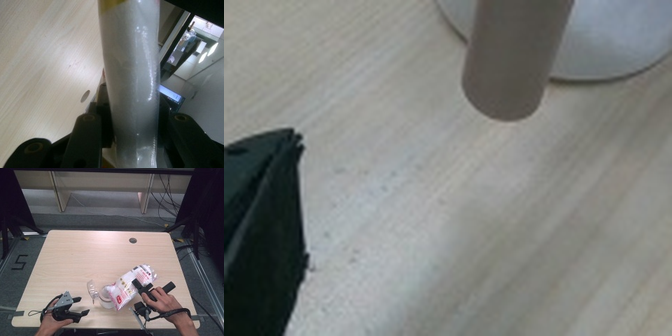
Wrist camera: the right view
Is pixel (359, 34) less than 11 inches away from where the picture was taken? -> yes
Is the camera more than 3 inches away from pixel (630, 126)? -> yes
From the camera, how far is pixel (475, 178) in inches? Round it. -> 6 inches
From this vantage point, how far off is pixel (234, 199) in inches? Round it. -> 3 inches
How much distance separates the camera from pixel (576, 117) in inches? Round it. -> 7 inches
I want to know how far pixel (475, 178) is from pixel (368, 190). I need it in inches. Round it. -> 1 inch
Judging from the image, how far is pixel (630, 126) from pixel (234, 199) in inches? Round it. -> 5 inches
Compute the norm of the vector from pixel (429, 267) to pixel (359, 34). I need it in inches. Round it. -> 3 inches
